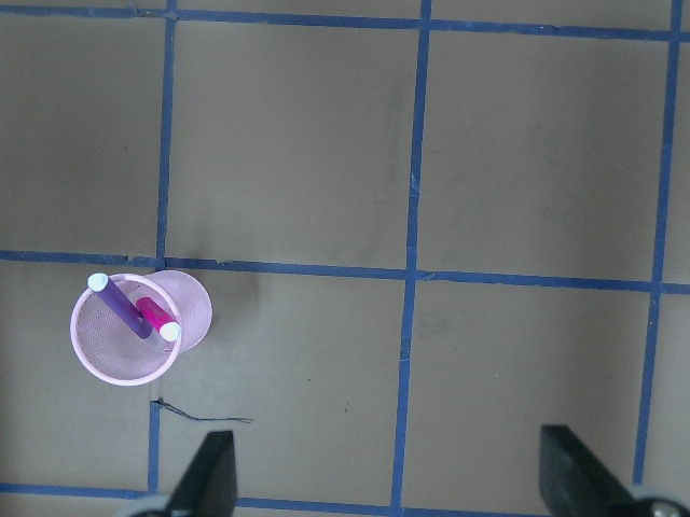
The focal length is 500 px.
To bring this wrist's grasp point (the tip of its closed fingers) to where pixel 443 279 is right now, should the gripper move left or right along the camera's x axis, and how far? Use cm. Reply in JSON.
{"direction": "right", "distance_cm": 8.3}

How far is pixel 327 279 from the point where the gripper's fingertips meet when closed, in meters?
0.337

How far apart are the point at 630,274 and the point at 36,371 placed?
0.598 metres

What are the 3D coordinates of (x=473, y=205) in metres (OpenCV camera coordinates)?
(0.123, -0.052, 0.486)

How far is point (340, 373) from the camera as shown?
498 mm

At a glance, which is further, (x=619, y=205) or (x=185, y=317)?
(x=619, y=205)

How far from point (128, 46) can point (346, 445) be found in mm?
446

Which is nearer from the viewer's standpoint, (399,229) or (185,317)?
(185,317)

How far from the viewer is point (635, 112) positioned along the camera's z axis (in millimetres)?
478

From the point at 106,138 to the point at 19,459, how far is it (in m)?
0.340

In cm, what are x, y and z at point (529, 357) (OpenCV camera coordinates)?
(18.0, 9.7, 49.4)

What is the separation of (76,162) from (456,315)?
1.321 ft

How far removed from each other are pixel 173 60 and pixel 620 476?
1.976 ft

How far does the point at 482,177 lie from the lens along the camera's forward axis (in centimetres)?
48.5

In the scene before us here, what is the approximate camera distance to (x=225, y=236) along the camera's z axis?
0.493m

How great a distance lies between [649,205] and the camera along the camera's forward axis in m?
0.483

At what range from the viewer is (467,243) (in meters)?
0.489

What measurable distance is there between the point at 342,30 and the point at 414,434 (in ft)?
1.316

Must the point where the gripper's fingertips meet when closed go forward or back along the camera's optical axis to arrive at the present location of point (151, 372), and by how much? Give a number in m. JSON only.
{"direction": "forward", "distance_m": 0.253}

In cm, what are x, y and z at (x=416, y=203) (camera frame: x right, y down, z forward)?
(6.7, -5.4, 48.7)

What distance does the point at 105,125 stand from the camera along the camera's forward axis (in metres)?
0.489

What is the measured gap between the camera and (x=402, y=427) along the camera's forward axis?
500 mm

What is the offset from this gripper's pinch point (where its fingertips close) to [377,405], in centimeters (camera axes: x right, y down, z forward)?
(1.9, 8.9, 33.9)

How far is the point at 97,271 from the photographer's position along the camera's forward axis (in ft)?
1.633

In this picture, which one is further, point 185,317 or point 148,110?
point 148,110
